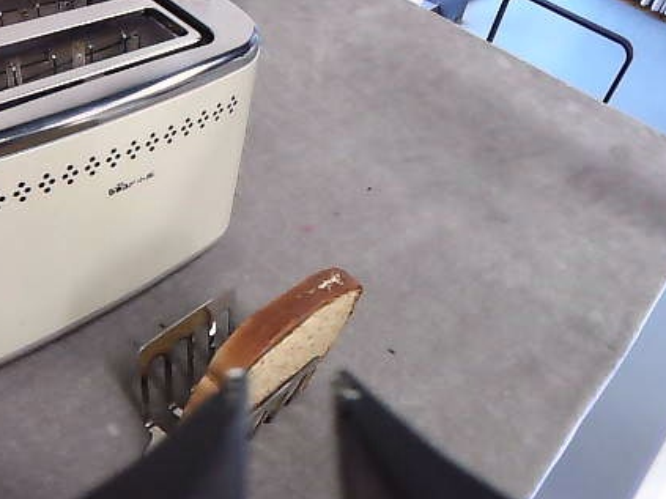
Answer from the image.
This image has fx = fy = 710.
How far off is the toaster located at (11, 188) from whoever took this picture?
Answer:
~0.341 m
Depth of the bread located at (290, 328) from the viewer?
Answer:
~0.336 m
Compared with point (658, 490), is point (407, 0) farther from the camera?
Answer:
Yes
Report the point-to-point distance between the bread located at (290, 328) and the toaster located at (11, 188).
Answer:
~0.152 m
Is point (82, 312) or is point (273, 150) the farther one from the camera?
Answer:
Point (273, 150)
